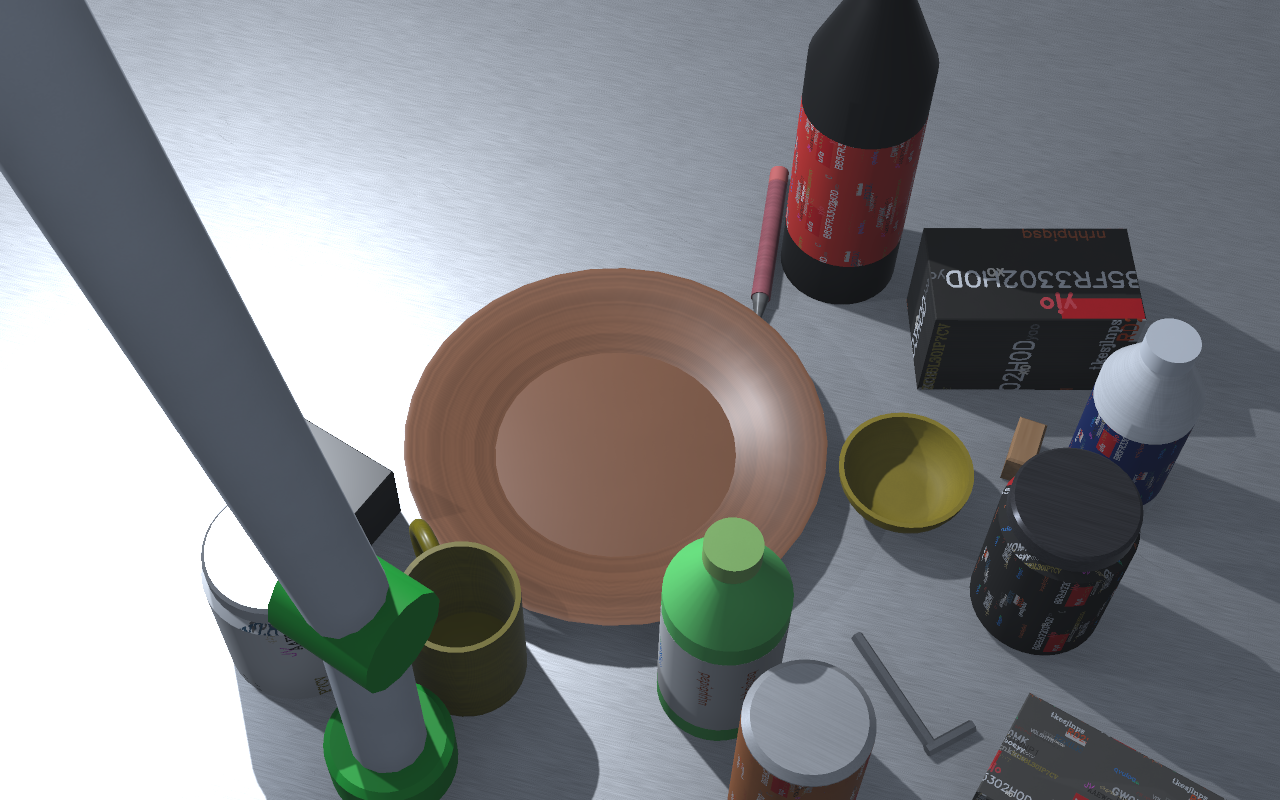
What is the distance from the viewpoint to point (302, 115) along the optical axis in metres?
1.211

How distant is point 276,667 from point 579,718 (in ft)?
0.555

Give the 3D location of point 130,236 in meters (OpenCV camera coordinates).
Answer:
(-0.142, -0.046, 0.480)

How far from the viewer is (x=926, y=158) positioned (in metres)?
1.197

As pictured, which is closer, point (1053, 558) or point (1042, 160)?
point (1053, 558)

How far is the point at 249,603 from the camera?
880 mm

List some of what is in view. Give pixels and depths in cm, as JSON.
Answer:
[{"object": "mug", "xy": [468, 620], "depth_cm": 98.9}, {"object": "plate", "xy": [612, 435], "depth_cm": 106.1}]

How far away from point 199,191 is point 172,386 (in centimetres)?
65.1

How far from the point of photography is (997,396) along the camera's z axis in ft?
3.565

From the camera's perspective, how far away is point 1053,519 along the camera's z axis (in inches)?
35.65

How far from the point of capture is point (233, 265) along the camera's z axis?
1.135m

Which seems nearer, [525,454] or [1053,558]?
[1053,558]

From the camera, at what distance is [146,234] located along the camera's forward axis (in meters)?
0.483

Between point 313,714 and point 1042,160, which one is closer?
point 313,714

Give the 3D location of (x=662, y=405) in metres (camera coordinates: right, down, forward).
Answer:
(0.014, 0.003, 1.074)

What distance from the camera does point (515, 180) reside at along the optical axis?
1.180 m

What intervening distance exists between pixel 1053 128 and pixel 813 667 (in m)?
0.532

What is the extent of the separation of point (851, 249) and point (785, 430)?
0.406ft
